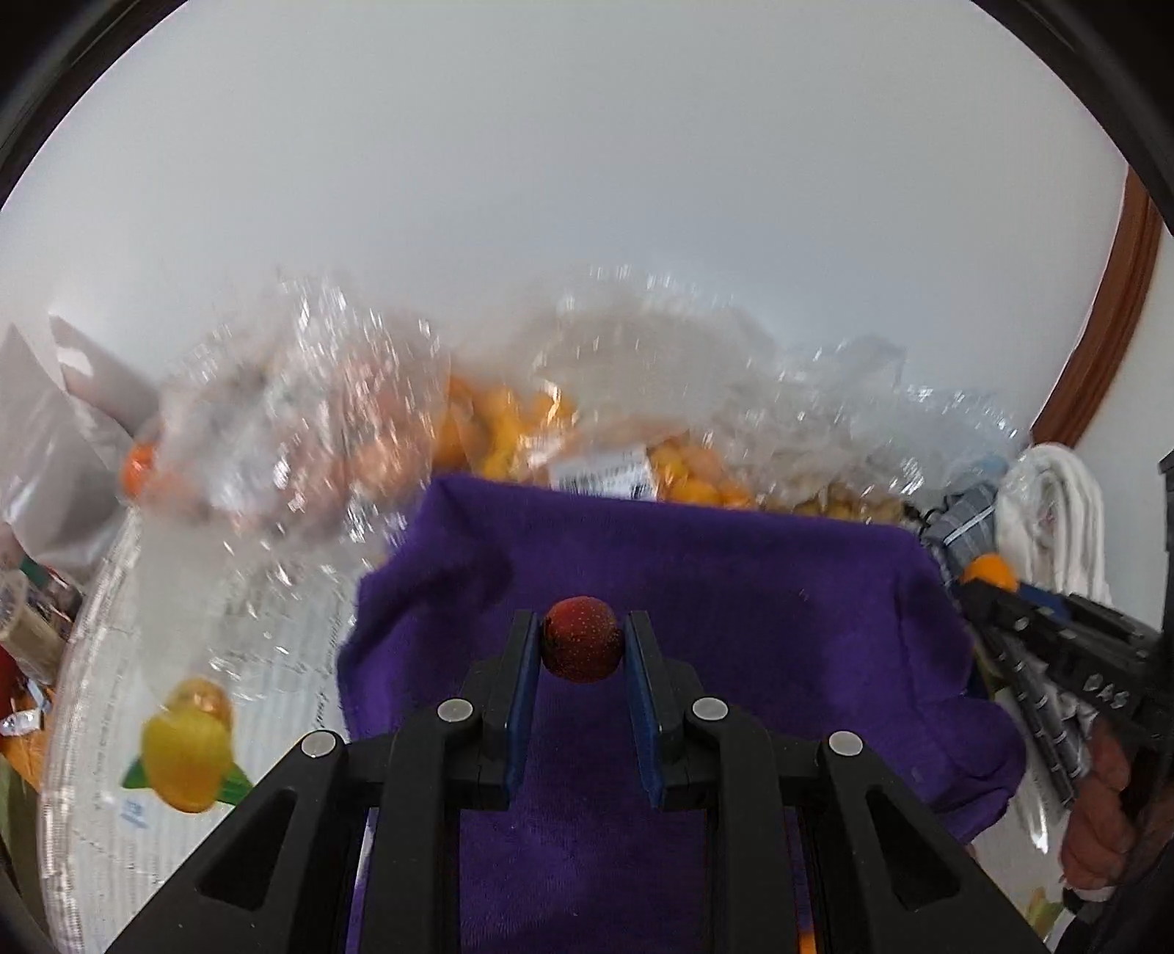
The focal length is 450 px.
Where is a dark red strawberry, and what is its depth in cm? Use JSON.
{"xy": [580, 638], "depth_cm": 11.1}
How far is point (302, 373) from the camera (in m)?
0.19
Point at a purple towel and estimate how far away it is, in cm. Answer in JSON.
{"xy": [734, 616], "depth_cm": 23.0}
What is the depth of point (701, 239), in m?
0.25
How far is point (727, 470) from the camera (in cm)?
26.6
